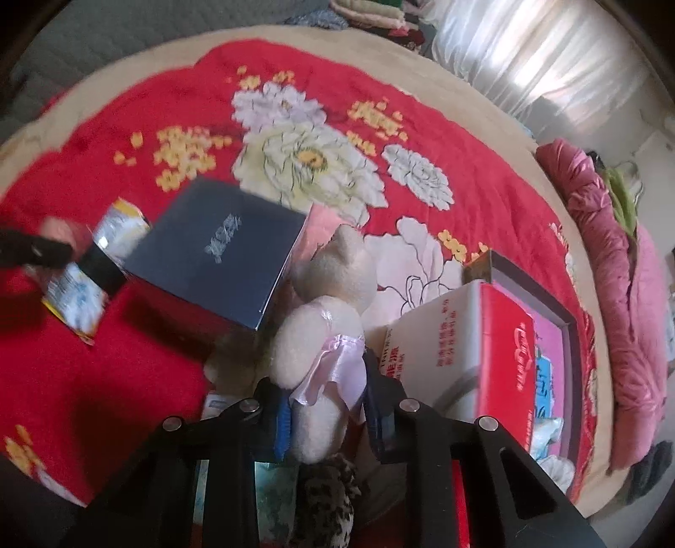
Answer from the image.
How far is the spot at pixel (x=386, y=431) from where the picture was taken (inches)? 2.8 in
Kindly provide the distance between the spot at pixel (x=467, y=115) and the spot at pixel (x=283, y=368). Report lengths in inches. 33.2 in
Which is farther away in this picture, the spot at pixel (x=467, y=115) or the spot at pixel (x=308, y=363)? the spot at pixel (x=467, y=115)
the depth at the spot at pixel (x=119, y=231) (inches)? 4.9 in
